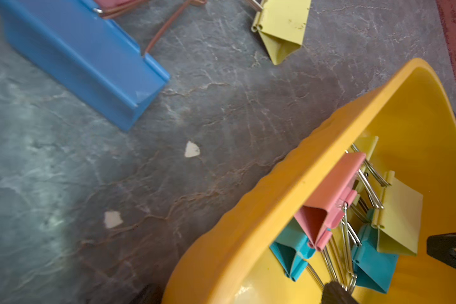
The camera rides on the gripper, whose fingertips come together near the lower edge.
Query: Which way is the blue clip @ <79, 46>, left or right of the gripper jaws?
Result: I'm going with left.
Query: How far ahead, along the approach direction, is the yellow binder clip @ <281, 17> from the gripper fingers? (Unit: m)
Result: 0.113 meters along the approach axis.
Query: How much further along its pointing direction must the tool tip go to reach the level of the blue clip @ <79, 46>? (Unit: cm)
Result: Around 2.6 centimeters to go.
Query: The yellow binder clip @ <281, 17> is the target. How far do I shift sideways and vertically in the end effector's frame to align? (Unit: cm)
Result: The gripper should go 2.7 centimeters right and 11.0 centimeters up.
